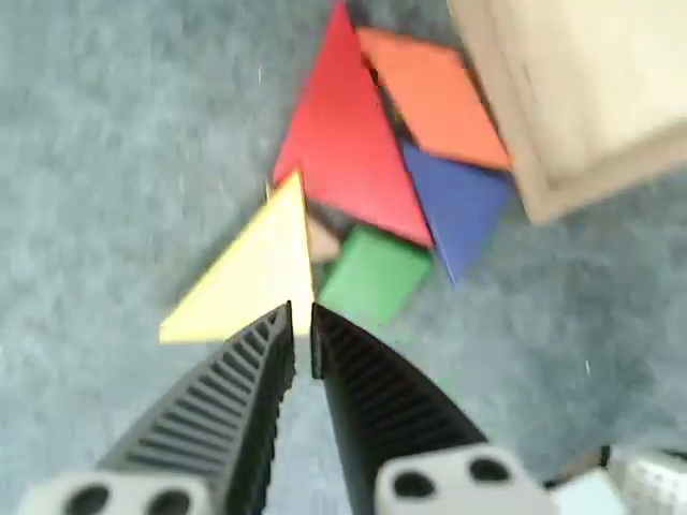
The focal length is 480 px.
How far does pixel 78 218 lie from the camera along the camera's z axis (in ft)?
0.667

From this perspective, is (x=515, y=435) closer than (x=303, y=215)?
No

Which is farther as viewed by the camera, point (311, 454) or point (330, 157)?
point (311, 454)

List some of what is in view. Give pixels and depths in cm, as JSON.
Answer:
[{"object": "yellow triangle", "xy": [252, 274], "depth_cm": 20.4}, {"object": "square wooden tray", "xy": [580, 97], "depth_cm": 18.1}, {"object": "red triangle", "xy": [349, 145], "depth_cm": 18.8}]

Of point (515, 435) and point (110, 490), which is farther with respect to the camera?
point (515, 435)

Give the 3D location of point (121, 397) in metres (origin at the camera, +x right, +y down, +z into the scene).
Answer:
(-0.109, 0.069, 0.241)

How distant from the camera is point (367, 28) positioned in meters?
0.173

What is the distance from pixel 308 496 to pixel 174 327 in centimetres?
12.5

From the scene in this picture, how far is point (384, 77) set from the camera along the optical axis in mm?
179

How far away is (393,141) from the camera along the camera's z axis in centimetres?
18.8

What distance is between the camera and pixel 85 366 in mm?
234

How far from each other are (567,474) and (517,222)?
0.145 m

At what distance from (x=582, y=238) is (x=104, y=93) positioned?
0.654ft

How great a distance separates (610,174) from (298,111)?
0.123 meters

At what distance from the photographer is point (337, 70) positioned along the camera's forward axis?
17.7cm

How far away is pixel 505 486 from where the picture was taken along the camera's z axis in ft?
0.235

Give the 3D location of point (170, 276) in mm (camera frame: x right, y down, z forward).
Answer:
(-76, 8, 214)

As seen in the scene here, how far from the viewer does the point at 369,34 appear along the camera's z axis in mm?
172
